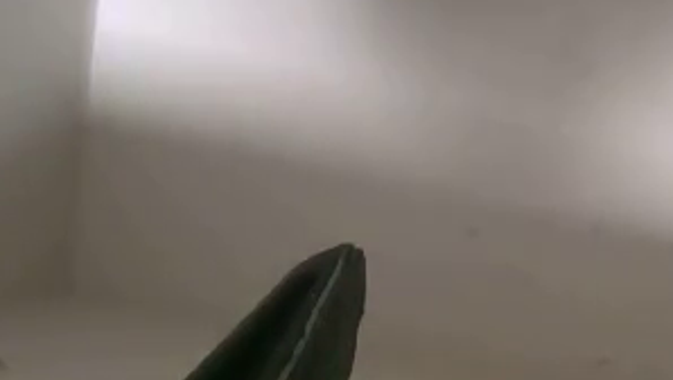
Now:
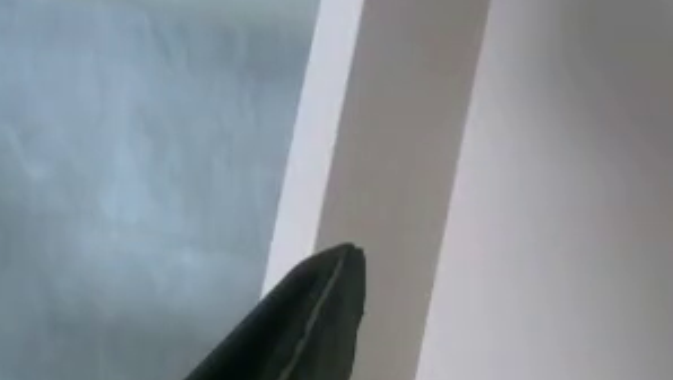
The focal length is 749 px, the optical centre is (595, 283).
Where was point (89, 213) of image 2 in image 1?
out of view
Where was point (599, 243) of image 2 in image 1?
[337, 123]
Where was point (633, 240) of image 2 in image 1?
[393, 121]
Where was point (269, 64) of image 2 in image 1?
out of view
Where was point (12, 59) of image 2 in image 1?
out of view
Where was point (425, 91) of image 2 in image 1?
out of view
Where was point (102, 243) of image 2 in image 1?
out of view
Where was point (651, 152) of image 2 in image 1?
out of view
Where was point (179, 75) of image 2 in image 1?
out of view
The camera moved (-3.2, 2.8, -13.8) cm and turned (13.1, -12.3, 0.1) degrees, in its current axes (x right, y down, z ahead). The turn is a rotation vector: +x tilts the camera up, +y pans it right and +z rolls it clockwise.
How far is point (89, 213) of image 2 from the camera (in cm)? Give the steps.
Same point in image 1: out of view, so can't triangulate
Depth by eye ≈ 83.5 cm
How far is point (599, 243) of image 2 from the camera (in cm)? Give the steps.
Same point in image 1: (337, 123)
Lens distortion: small
With the camera's turn undone = (337, 123) rotated by (-13.1, 12.3, -0.1) degrees = (511, 301)
Parallax in x = 511 - 599 = -88 px
Pixels from centre = 511 - 595 = -84 px
Depth = (focal length × move right - pixels from centre × move ahead) / parallax = (749 × (-3.2) - (-84) × (-13.8)) / (-88) = (-2396.8 - 1159.2) / (-88) = -3556 / (-88) = 40.4 cm
